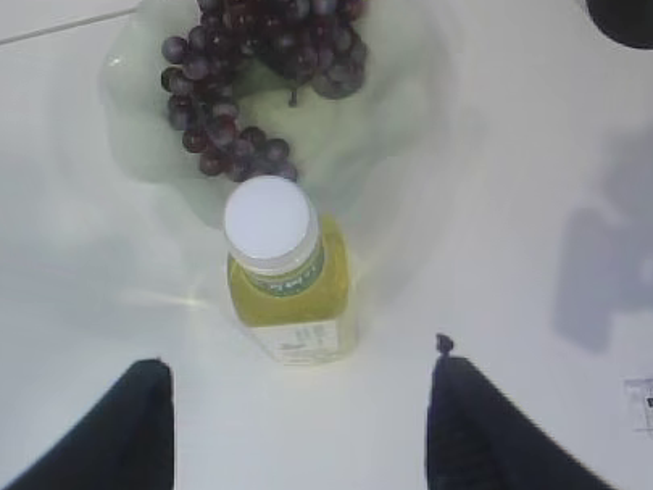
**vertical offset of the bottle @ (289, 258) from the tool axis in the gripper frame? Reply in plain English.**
It's 6.8 cm down in the gripper's frame.

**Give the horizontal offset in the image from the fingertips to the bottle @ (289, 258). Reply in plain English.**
Best guess: 0.2 cm left.

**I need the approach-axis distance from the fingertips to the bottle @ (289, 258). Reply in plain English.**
About 20.5 cm, forward only.

